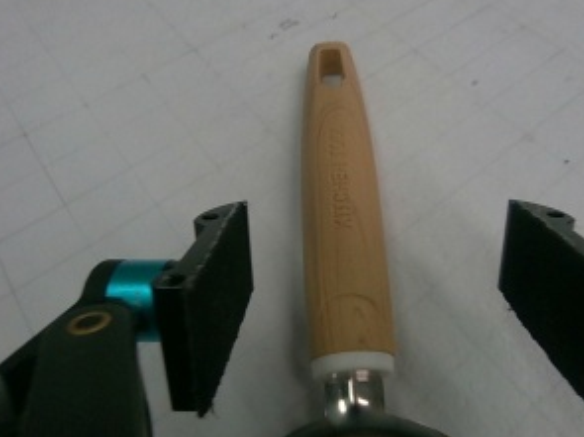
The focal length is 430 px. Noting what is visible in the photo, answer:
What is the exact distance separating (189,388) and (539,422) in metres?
0.09

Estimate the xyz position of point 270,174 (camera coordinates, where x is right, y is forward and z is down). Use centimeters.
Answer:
(-0.7, 14.9, -1.5)

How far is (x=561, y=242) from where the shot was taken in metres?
0.07

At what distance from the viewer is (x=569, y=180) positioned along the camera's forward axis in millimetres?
138

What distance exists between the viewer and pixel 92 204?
15.0 cm

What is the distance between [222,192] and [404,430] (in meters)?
0.09

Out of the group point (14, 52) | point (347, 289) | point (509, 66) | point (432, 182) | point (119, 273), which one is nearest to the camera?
point (119, 273)

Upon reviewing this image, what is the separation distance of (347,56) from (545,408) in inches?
5.11

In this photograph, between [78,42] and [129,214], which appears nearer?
[129,214]

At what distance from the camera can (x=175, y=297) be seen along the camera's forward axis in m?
0.07

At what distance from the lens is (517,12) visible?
0.18m

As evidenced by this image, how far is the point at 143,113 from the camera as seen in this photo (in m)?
0.17

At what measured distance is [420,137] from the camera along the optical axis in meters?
0.15

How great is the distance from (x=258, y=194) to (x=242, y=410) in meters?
0.07

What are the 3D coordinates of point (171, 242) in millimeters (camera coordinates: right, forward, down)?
(-38, 140, 7)

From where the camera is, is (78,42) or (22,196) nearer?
(22,196)

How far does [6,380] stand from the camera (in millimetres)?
69

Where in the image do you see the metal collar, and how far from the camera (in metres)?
[355,384], 0.098 metres
